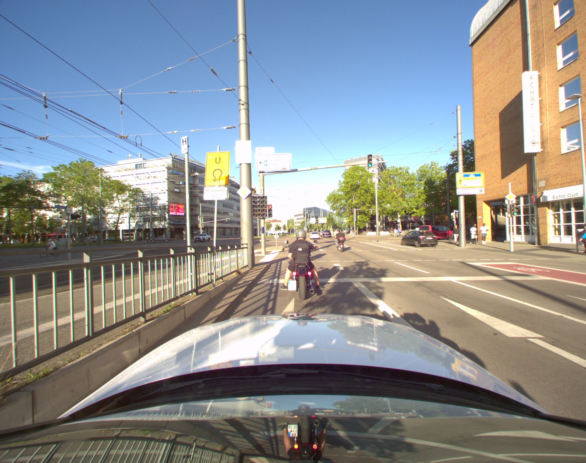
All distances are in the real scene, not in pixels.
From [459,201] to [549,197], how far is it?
19498 mm

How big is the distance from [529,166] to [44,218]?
111 meters

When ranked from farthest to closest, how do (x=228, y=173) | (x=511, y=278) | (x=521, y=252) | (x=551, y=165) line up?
(x=551, y=165)
(x=521, y=252)
(x=511, y=278)
(x=228, y=173)

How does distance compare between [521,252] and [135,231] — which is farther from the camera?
[135,231]

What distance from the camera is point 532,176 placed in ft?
54.1

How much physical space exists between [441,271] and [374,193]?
5505cm

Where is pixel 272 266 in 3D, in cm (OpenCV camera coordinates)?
(-109, 155, 956)

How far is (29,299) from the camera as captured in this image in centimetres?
411

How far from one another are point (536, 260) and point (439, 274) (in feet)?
23.7

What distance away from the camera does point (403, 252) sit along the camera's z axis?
14776mm

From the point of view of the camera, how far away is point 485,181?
17563 millimetres

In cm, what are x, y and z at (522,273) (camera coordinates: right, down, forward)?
(768, 145, 747)

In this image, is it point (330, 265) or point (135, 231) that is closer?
point (330, 265)

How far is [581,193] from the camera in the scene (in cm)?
1326

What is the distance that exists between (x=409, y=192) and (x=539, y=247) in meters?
51.2

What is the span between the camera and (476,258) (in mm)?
11503

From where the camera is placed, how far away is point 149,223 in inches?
2612

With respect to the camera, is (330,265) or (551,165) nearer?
(330,265)

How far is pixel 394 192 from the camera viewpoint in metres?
58.4

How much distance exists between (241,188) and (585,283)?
10.9 m

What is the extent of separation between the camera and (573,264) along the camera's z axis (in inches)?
361

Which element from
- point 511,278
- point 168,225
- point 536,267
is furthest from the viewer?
point 168,225

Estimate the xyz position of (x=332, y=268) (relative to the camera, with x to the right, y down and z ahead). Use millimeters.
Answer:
(1439, 1540, 8818)
